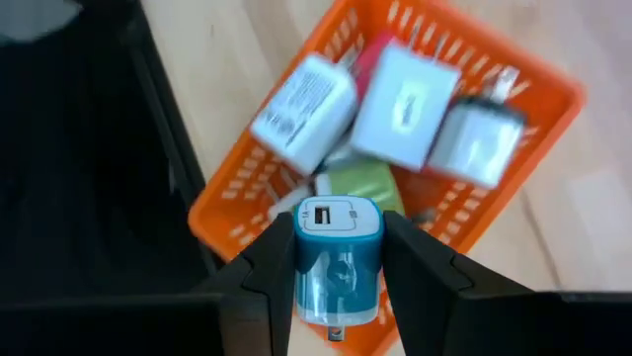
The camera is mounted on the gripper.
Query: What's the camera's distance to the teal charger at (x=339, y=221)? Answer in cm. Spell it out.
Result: Ten centimetres.
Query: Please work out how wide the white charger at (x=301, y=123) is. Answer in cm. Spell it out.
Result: Five centimetres.
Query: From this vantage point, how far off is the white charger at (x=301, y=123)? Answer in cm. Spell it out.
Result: Fifteen centimetres.
